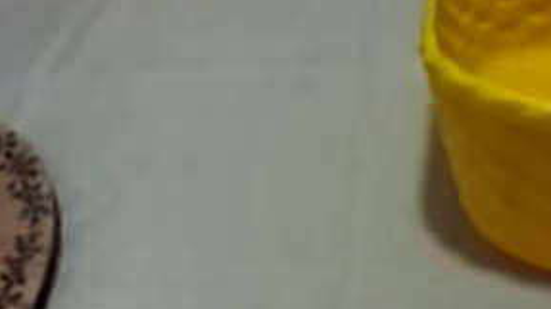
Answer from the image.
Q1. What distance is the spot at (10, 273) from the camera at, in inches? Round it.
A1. 14

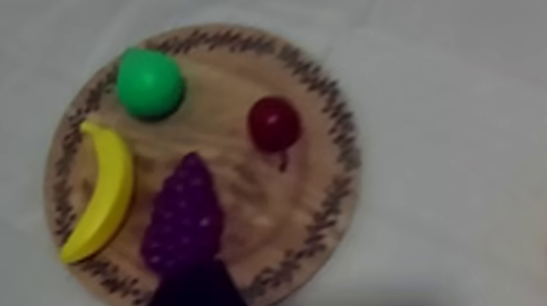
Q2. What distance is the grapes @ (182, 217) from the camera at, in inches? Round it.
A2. 17

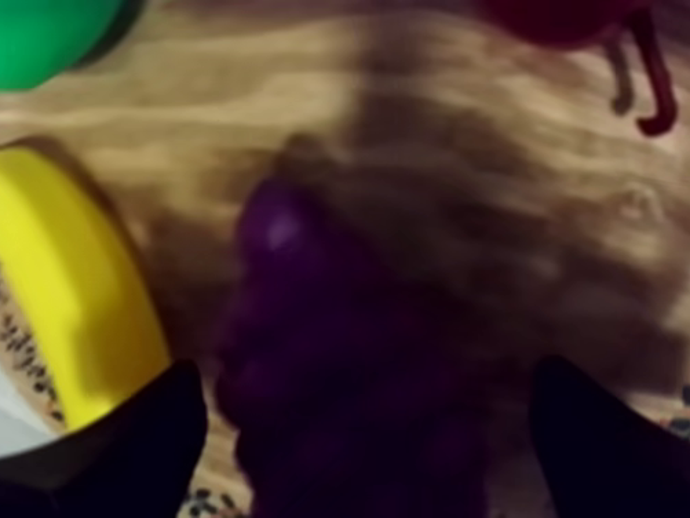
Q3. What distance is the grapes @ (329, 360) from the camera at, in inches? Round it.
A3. 4

